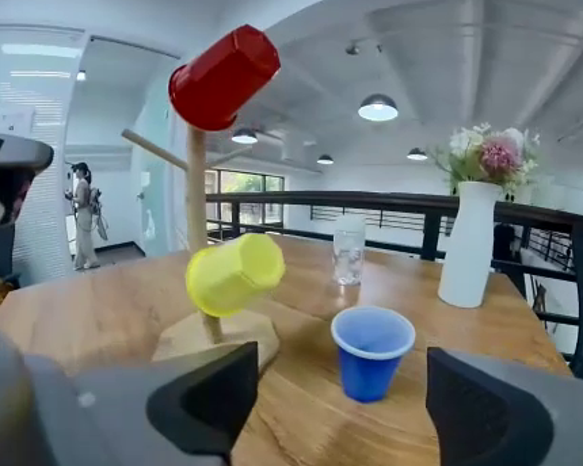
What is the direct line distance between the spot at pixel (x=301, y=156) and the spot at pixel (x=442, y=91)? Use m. roughly 3.69 m
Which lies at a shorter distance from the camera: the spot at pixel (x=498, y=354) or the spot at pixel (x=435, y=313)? The spot at pixel (x=498, y=354) is the nearer one.
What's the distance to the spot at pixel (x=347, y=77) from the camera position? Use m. It's 3.50 m away.
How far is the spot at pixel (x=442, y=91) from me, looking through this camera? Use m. Depth: 3.26 m.
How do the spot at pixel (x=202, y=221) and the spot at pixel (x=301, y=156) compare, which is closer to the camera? That's the spot at pixel (x=202, y=221).
